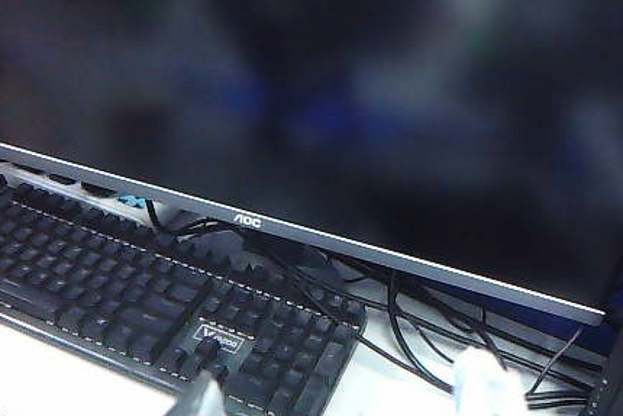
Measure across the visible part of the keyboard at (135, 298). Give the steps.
Actual span ≈ 13.6 cm
Edge pixels: (108, 365), (163, 234)
Span in the image = √((163 − 108)² + (365 − 234)²) = 142 px
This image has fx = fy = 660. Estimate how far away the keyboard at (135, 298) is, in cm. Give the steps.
Depth = focal length × actual span / span in the image = 660 × 13.6 / 142 = 63.2 cm
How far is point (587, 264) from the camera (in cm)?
53.0
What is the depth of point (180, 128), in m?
0.546
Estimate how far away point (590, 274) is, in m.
0.533
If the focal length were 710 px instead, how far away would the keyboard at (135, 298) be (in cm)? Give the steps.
Depth = focal length × actual span / span in the image = 710 × 13.6 / 142 = 68.0 cm
